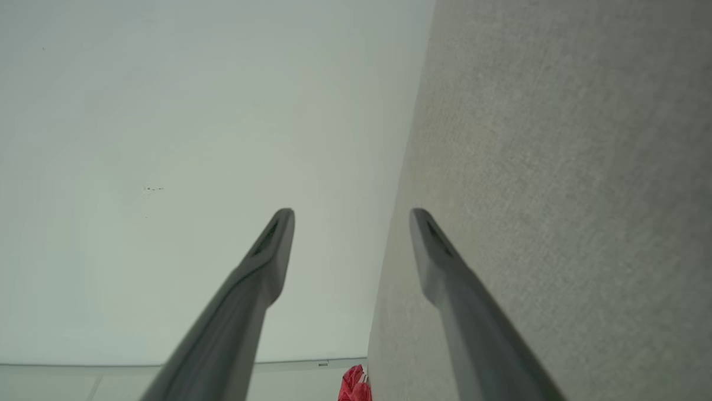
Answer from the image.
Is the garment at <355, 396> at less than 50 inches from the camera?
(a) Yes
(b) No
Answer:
a
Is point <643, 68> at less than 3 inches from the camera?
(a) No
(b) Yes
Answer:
a
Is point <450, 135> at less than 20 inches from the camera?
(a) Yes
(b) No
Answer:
a
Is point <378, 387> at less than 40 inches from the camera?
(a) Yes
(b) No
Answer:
a
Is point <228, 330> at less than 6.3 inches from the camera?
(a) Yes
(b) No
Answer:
a
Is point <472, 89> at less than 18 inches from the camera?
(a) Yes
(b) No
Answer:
a
